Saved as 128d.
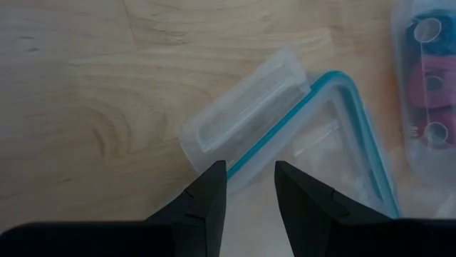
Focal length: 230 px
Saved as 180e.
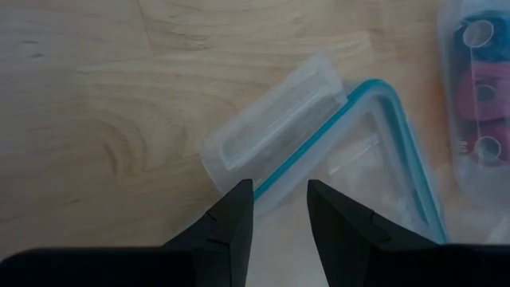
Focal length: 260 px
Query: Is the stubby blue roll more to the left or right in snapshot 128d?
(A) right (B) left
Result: A
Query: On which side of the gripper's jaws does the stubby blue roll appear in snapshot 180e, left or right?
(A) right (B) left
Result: A
